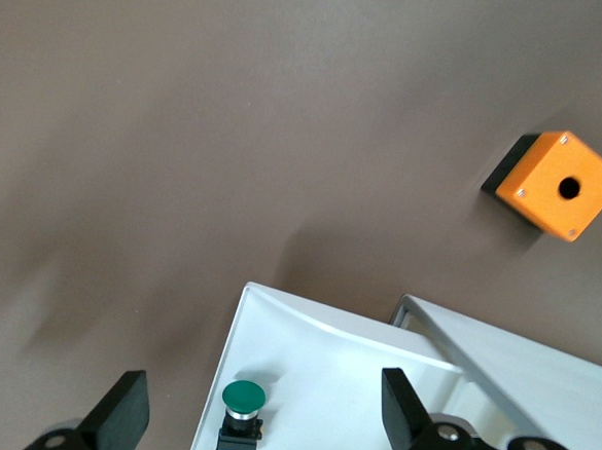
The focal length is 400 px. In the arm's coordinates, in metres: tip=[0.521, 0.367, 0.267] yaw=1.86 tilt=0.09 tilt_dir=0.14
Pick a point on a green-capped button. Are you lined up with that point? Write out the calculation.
Green-capped button: at (243, 397)
Going straight down, the gripper lands at: (281, 235)
Offset right in the picture ≈ -0.033 m
Offset up in the picture ≈ -0.121 m
Picture right, in the arm's axes = (cos(yaw), sin(yaw)) = (cos(1.86), sin(1.86)) = (-0.285, 0.958)
Picture up, in the arm's axes = (-sin(yaw), cos(yaw)) = (-0.958, -0.285)
Move = offset right · picture right + offset up · picture up = -0.033 · (-0.285, 0.958) + (-0.121) · (-0.958, -0.285) = (0.125, 0.003) m
Target = tip + move = (0.521, 0.367) + (0.125, 0.003) = (0.646, 0.370) m
Length of the move = √(0.125² + 0.003²) = 0.125 m
Lined up (within 0.02 m)? 0.125 ≥ 0.02, so no
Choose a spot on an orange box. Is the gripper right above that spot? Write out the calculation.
Orange box: at (550, 178)
Going straight down, the gripper lands at: (281, 235)
Offset right in the picture ≈ 0.244 m
Offset up in the picture ≈ 0.064 m
Picture right, in the arm's axes = (cos(yaw), sin(yaw)) = (cos(1.86), sin(1.86)) = (-0.285, 0.958)
Picture up, in the arm's axes = (-sin(yaw), cos(yaw)) = (-0.958, -0.285)
Move = offset right · picture right + offset up · picture up = 0.244 · (-0.285, 0.958) + 0.064 · (-0.958, -0.285) = (-0.131, 0.216) m
Target = tip + move = (0.521, 0.367) + (-0.131, 0.216) = (0.390, 0.583) m
Length of the move = √((-0.131)² + 0.216²) = 0.253 m
Lined up (within 0.02 m)? 0.253 ≥ 0.02, so no
